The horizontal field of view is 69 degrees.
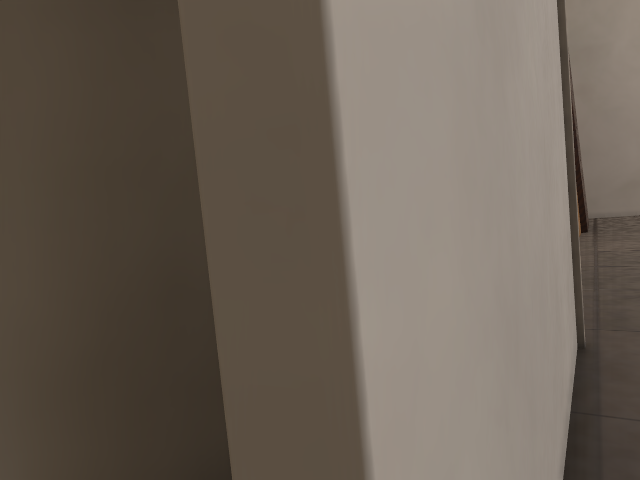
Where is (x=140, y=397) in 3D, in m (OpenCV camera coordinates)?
(-0.140, 0.123, 0.362)

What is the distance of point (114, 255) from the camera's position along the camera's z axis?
348 mm

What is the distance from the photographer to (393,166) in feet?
0.37

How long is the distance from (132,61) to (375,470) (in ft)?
1.22

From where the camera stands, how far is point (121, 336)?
0.35 meters

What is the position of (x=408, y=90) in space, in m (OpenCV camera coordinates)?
(0.024, -0.040, 0.125)

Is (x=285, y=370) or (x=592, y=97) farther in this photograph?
(x=592, y=97)

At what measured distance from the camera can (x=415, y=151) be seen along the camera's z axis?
0.13 m

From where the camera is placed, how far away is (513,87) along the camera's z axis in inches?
11.63

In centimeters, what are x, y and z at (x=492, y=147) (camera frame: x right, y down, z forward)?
(8.3, -4.5, 22.4)

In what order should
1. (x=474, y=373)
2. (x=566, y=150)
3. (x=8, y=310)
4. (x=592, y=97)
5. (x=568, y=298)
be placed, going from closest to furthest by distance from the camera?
(x=474, y=373) < (x=8, y=310) < (x=568, y=298) < (x=566, y=150) < (x=592, y=97)

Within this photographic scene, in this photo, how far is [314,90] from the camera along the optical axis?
91 millimetres

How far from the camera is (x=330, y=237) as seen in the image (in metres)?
0.09

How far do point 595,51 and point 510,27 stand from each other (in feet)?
13.54

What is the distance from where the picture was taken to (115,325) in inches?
13.62

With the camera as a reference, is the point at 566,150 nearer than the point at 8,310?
No

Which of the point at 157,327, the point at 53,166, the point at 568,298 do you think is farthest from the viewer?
the point at 568,298

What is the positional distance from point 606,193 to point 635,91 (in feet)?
2.58

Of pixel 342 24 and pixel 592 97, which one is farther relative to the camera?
pixel 592 97

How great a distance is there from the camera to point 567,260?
0.70m

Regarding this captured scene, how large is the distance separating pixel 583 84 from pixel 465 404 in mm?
4285

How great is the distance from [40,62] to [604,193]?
13.767ft

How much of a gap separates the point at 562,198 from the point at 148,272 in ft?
1.89
